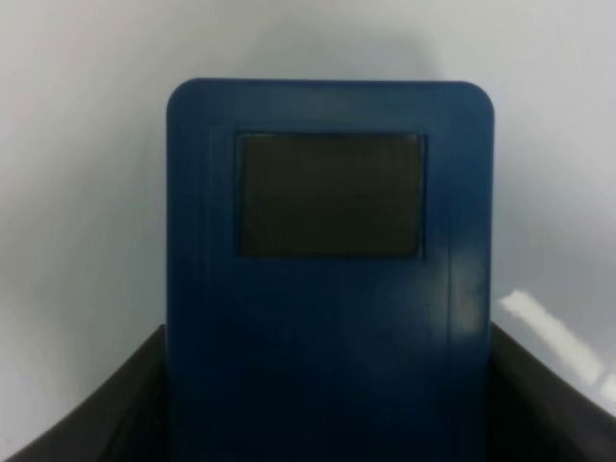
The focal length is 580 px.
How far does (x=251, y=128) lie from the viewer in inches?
3.78

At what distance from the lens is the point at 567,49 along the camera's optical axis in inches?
5.97

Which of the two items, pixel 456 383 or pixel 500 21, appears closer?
pixel 456 383

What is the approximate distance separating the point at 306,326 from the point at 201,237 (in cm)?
2.3

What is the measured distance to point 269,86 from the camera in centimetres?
9.6

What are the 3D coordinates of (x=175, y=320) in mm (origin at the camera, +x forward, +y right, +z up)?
(98, -22, -15)

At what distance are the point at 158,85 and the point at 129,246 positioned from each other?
0.043 m

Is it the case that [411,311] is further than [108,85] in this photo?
No

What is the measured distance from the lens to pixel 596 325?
5.86 inches

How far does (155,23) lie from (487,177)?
101mm

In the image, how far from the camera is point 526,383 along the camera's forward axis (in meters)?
0.102

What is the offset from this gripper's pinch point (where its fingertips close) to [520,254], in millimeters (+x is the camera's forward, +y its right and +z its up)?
(30, 51, 24)

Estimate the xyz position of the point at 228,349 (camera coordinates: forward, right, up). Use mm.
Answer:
(98, -14, -20)

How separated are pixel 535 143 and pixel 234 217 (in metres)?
0.091

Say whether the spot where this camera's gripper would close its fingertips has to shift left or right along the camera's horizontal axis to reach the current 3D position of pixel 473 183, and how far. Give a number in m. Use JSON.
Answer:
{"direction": "right", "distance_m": 0.025}

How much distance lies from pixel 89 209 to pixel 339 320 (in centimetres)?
8.7

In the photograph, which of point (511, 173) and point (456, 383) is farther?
point (511, 173)

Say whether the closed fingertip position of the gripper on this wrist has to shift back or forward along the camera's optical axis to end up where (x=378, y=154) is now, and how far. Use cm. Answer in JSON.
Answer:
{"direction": "back", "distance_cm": 2.4}

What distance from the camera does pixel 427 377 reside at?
99 mm

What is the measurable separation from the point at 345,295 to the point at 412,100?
34mm

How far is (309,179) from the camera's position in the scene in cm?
9.6

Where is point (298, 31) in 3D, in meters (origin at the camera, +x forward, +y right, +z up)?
(0.153, -0.003, 0.052)

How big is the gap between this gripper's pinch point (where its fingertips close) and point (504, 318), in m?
0.056

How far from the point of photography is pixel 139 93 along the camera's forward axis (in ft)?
0.506

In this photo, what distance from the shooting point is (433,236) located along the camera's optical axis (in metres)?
0.098
